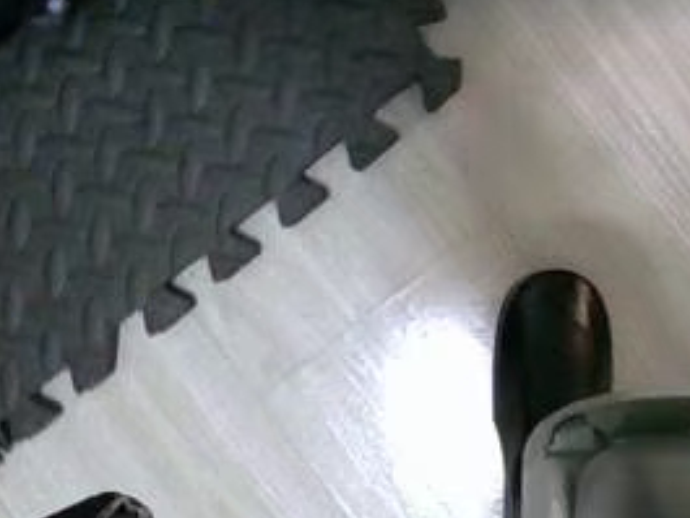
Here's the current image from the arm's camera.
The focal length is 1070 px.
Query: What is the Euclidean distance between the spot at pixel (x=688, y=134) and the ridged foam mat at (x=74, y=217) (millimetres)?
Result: roughly 357 millimetres
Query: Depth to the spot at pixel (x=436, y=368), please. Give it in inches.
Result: roughly 25.0 inches
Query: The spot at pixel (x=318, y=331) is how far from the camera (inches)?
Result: roughly 25.2 inches
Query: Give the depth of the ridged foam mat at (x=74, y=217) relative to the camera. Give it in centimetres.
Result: roughly 62.0 centimetres
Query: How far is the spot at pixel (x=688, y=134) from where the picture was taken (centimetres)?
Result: roughly 62.0 centimetres
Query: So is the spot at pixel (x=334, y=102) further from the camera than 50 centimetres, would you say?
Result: yep
